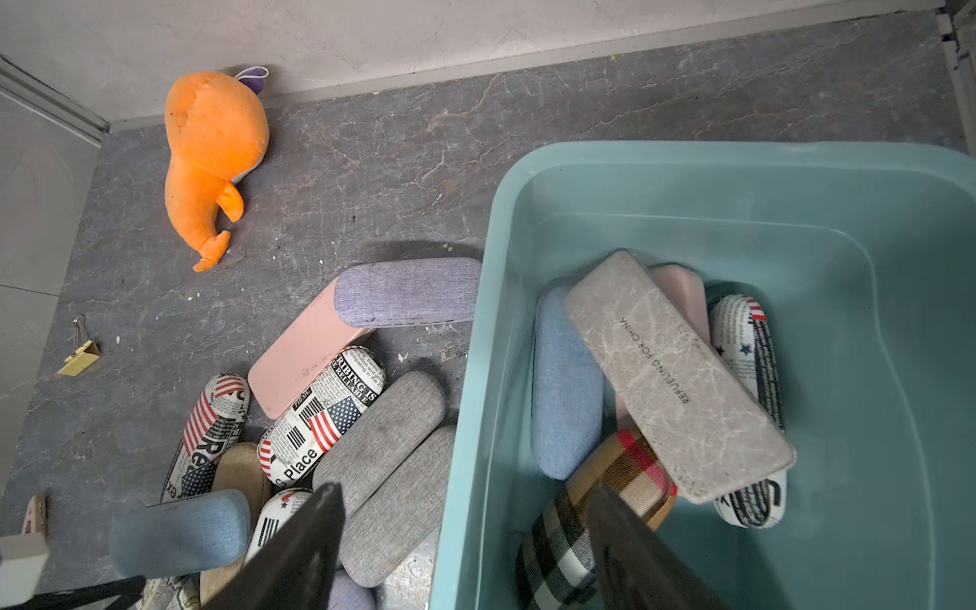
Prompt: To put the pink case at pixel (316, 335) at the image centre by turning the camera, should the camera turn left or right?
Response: Left

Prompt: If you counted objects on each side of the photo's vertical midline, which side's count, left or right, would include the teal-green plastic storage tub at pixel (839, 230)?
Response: Right

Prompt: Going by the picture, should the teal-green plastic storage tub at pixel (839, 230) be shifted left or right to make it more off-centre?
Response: Right

